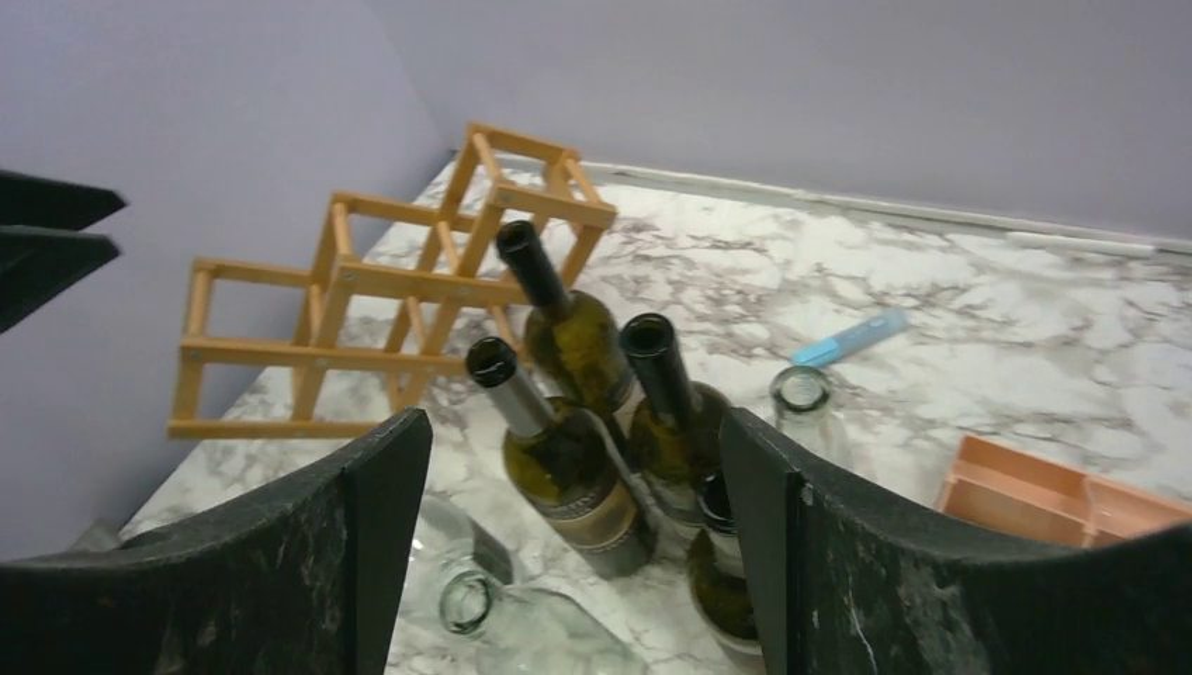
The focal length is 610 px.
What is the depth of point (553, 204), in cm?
55.1
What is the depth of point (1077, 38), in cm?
49.4
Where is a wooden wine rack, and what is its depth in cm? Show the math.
Location: (340, 277)
Edge pixels: (175, 399), (596, 192)
Apparent size = sqrt((596 - 175)^2 + (399 - 192)^2) = 469 px
Actual size: about 43.5 cm
Depth = focal length * actual size / apparent size = 610 * 43.5 / 469 = 56.6 cm
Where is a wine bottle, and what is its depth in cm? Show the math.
Location: (568, 333)
Edge pixels: (536, 365), (604, 303)
Apparent size = sqrt((604 - 536)^2 + (365 - 303)^2) = 92 px
Actual size: about 6.8 cm
Depth = focal length * actual size / apparent size = 610 * 6.8 / 92 = 45.1 cm
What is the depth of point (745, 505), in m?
0.125
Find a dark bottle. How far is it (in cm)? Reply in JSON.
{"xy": [734, 640], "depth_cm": 31.9}
